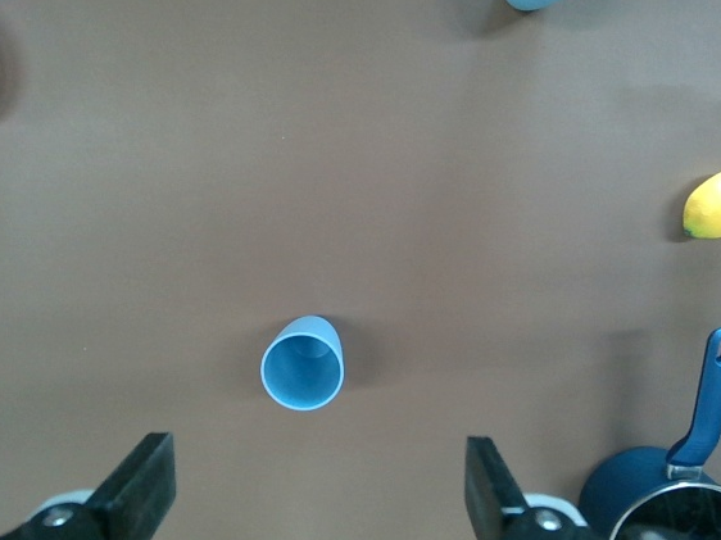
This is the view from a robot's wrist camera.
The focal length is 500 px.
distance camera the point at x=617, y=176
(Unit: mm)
Close to 534 millimetres.
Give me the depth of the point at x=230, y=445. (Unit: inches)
The point at x=230, y=445 sits about 23.4 inches away.
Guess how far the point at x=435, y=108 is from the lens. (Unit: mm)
The point at x=435, y=108 sits about 521 millimetres away.
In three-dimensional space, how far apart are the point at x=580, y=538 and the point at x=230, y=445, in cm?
Just about 55.5 centimetres.
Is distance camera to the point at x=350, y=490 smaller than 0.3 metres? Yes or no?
No.
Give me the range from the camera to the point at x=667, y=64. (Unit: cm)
Roughly 51.3 centimetres.
